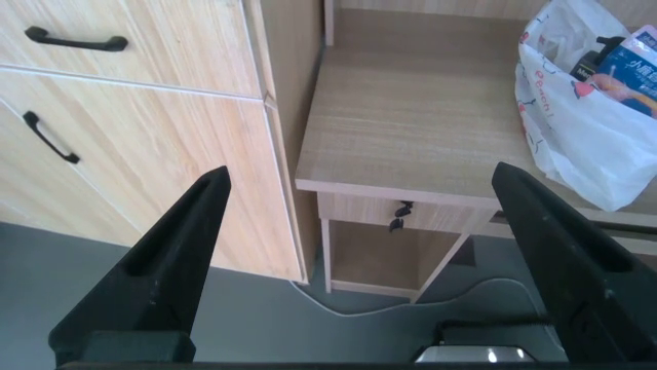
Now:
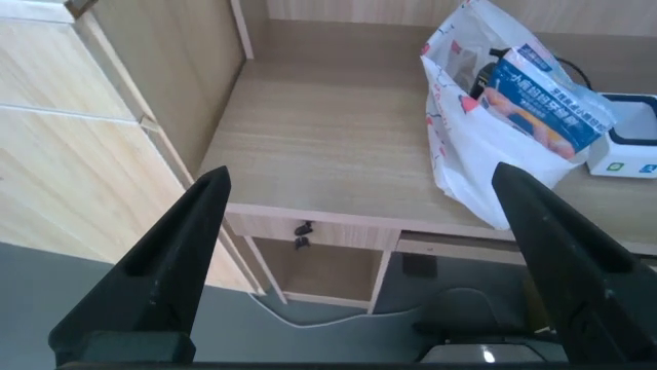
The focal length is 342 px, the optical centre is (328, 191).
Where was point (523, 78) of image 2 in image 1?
[643, 64]
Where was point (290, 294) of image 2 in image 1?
[336, 283]
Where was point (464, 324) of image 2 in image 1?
[506, 313]
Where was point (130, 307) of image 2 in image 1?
on the gripper
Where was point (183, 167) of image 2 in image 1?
[283, 148]
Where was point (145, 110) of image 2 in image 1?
[269, 88]
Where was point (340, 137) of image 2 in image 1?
[433, 122]
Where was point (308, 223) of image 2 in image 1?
[409, 204]
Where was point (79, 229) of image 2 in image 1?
[140, 214]
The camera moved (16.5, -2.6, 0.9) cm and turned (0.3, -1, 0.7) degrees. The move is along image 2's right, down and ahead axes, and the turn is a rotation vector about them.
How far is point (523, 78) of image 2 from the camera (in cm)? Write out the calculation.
Match in image 1: (643, 64)
Lens distortion: small
Without the rotation = (643, 64) rotated by (-0.3, 1, -0.7) degrees = (652, 60)
Parallax in x = 652 - 523 = 129 px
Pixels from centre = 652 - 328 = 324 px
Depth = (focal length · move right - pixels from centre · move ahead) / parallax = (342 · 16.5 - 324 · 0.9) / 129 = (5643 - 291.6) / 129 = 5351.4 / 129 = 41.5 cm
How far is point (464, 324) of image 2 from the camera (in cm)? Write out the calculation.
Match in image 1: (506, 313)
Lens distortion: small
Without the rotation = (506, 313) rotated by (-0.3, 1, -0.7) degrees = (516, 314)
Parallax in x = 516 - 464 = 52 px
Pixels from centre = 516 - 328 = 188 px
Depth = (focal length · move right - pixels from centre · move ahead) / parallax = (342 · 16.5 - 188 · 0.9) / 52 = (5643 - 169.2) / 52 = 5473.8 / 52 = 105.3 cm
